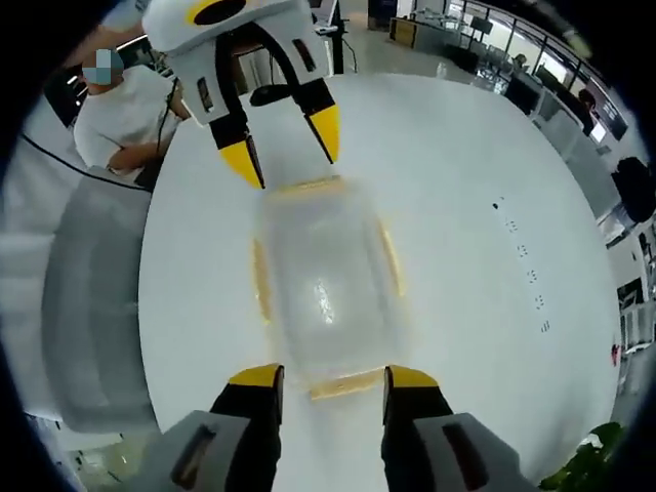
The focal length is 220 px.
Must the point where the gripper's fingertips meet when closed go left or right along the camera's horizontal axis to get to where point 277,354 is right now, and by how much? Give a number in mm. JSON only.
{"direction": "left", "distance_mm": 68}

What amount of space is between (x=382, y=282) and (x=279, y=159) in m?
0.237

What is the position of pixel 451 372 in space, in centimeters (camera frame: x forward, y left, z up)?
(19.0, -13.5, -12.4)

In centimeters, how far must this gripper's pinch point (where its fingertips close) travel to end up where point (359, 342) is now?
8.9

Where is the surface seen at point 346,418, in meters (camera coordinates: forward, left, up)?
(0.182, -0.017, -0.164)

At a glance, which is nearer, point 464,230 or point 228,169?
point 464,230

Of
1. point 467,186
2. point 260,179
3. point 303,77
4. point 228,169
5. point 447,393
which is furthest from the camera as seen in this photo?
point 228,169

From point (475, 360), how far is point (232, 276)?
307 mm

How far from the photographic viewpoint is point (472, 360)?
0.630 ft

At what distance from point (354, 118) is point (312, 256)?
0.920 ft

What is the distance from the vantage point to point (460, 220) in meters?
0.252

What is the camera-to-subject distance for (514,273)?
8.73 inches

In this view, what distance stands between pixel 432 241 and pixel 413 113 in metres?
0.298

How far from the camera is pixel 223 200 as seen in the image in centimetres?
28.1

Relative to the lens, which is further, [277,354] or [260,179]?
[277,354]

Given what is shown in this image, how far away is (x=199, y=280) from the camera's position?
0.241 meters

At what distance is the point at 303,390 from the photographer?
195 mm

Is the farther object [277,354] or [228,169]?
[228,169]

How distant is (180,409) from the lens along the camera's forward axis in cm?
18.2

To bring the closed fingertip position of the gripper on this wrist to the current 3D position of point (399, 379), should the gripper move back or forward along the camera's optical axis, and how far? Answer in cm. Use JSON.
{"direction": "back", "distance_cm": 4.2}

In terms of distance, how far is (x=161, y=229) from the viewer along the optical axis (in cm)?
27.5

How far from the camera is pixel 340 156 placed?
0.972 feet

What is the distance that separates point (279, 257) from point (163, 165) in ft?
1.269

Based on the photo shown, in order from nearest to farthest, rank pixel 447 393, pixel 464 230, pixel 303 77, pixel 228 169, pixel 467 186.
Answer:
pixel 303 77
pixel 447 393
pixel 464 230
pixel 467 186
pixel 228 169

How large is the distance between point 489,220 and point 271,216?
309mm

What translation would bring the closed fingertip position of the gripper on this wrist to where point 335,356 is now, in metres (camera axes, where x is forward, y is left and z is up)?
(0.079, 0.006, -0.041)

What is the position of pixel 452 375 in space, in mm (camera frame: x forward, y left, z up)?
(189, -136, -127)
